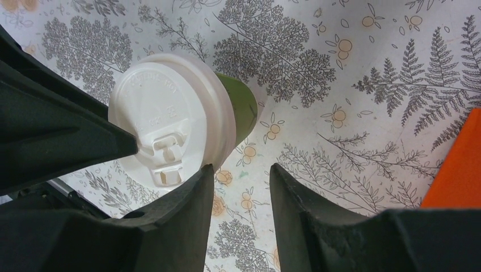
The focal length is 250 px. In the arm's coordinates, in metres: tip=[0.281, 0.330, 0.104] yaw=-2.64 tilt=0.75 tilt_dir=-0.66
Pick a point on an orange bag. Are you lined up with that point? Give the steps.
Orange bag: at (455, 191)
Spot straight below the gripper: (278, 137)
Error right in the image: about 0.144 m
Error up in the image: about -0.031 m
Image right, in the arm's axes = (cos(yaw), sin(yaw)) = (cos(-2.64), sin(-2.64)) = (-0.877, -0.481)
Image up, in the arm's axes = (-sin(yaw), cos(yaw)) = (0.481, -0.877)
Move = error right * image right + error up * image up = 0.144 * (-0.877, -0.481) + (-0.031) * (0.481, -0.877) = (-0.141, -0.042) m
Goal = tip + move = (0.281, 0.330) + (-0.141, -0.042) = (0.140, 0.288) m
Length of the move = sqrt((-0.141)^2 + (-0.042)^2) = 0.147 m
Lined up (within 0.02 m)? 0.147 >= 0.02, so no
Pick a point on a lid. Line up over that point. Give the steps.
Lid: at (156, 109)
Spot straight below the gripper: (278, 137)
Error right in the image: about -0.049 m
Error up in the image: about 0.036 m
Image right, in the arm's axes = (cos(yaw), sin(yaw)) = (cos(-2.64), sin(-2.64)) = (-0.877, -0.481)
Image up, in the arm's axes = (-sin(yaw), cos(yaw)) = (0.481, -0.877)
Move = error right * image right + error up * image up = -0.049 * (-0.877, -0.481) + 0.036 * (0.481, -0.877) = (0.060, -0.008) m
Goal = tip + move = (0.281, 0.330) + (0.060, -0.008) = (0.341, 0.322) m
Length of the move = sqrt(0.060^2 + (-0.008)^2) = 0.061 m
Lined up before the move (within 0.02 m)? 0.061 >= 0.02, so no
